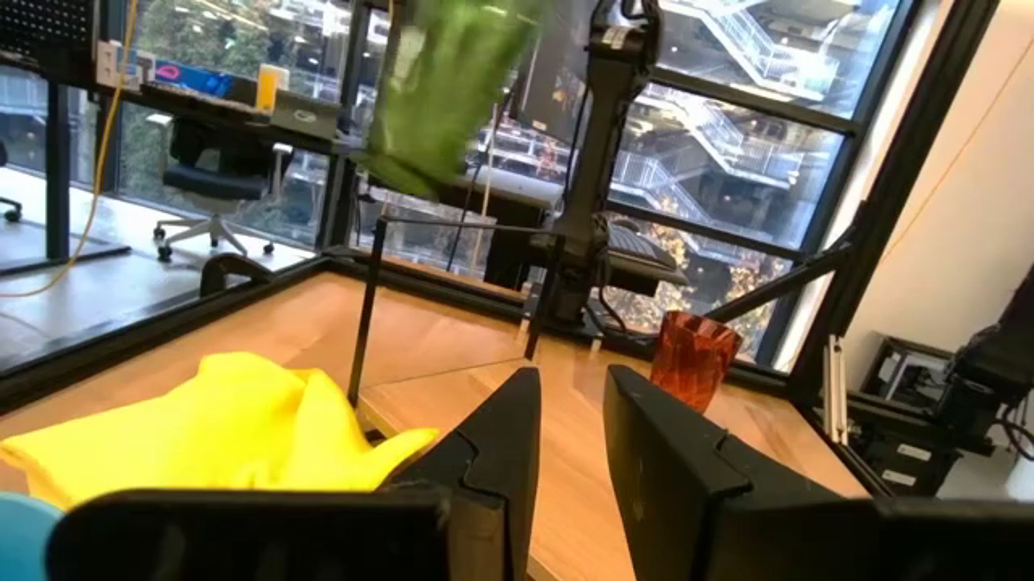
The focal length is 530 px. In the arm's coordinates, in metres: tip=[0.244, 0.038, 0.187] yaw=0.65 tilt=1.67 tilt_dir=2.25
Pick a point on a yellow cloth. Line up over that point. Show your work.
Yellow cloth: pixel (252, 428)
Where the gripper would land: below the image
Error right in the image ≈ -0.144 m
Error up in the image ≈ 0.194 m
Image right, in the arm's axes = (cos(yaw), sin(yaw)) = (cos(0.65), sin(0.65)) = (0.796, 0.605)
Image up, in the arm's axes = (-sin(yaw), cos(yaw)) = (-0.605, 0.796)
Move = error right × image right + error up × image up = -0.144 × (0.796, 0.605) + 0.194 × (-0.605, 0.796) = (-0.232, 0.067) m
Goal = tip + move = (0.244, 0.038) + (-0.232, 0.067) = (0.012, 0.105) m
Length of the move = √((-0.232)² + 0.067²) = 0.241 m
Lined up before moving (within 0.02 m)? 0.241 ≥ 0.02, so no
